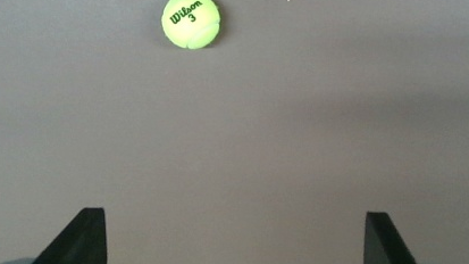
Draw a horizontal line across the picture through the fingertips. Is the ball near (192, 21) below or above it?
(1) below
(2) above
2
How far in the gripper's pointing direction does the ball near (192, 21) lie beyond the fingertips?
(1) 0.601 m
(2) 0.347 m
2
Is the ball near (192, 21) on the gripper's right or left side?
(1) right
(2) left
2
